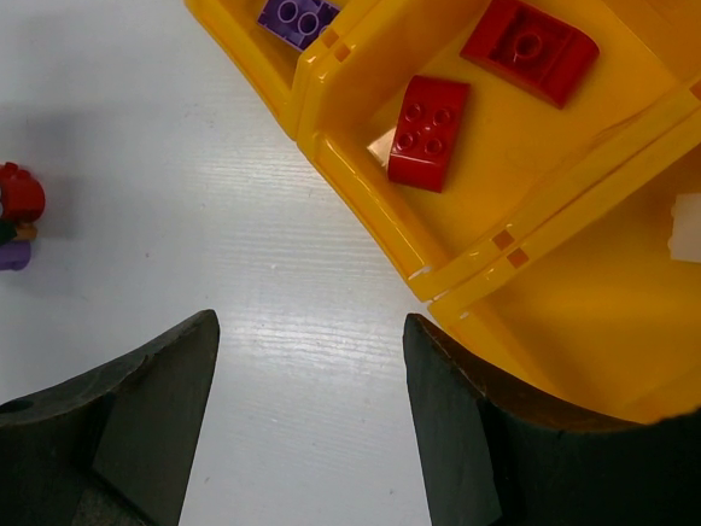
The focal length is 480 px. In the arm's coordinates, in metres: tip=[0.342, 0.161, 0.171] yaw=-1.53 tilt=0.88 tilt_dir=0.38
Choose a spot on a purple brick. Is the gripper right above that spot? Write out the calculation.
Purple brick: pixel (298, 11)
Going straight down, the gripper lands at: (402, 285)
Gap right in the picture ≈ -0.064 m
Gap up in the picture ≈ 0.159 m
Picture right, in the arm's axes = (cos(yaw), sin(yaw)) = (cos(-1.53), sin(-1.53)) = (0.041, -0.999)
Picture up, in the arm's axes = (-sin(yaw), cos(yaw)) = (0.999, 0.041)
Move = gap right × picture right + gap up × picture up = -0.064 × (0.041, -0.999) + 0.159 × (0.999, 0.041) = (0.156, 0.070) m
Target = tip + move = (0.342, 0.161) + (0.156, 0.070) = (0.498, 0.231) m
Length of the move = √(0.156² + 0.070²) = 0.171 m
Lined up (within 0.02 m)? 0.171 ≥ 0.02, so no
